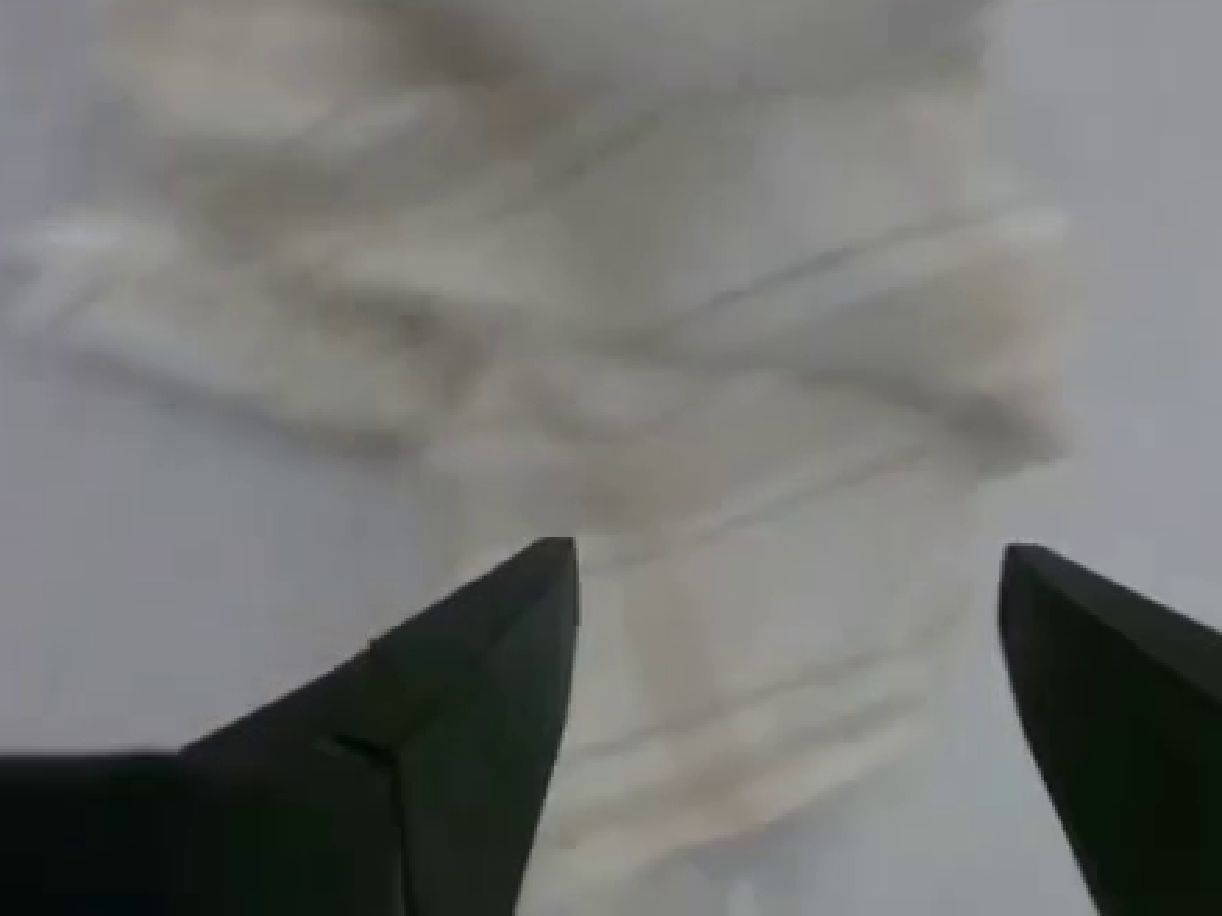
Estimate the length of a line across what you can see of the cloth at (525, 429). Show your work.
True size ≈ 21.6 cm
Edge pixels: (105, 355), (969, 509)
Size in pixels = sqrt((969 - 105)^2 + (509 - 355)^2) = 878 px
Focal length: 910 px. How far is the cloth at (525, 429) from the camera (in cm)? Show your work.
Depth = focal length * true size / size in pixels = 910 * 21.6 / 878 = 22.4 cm
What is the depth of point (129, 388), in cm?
21.1
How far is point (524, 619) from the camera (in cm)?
8.1
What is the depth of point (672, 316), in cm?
24.0
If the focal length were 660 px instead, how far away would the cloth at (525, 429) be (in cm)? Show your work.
Depth = focal length * true size / size in pixels = 660 * 21.6 / 878 = 16.2 cm
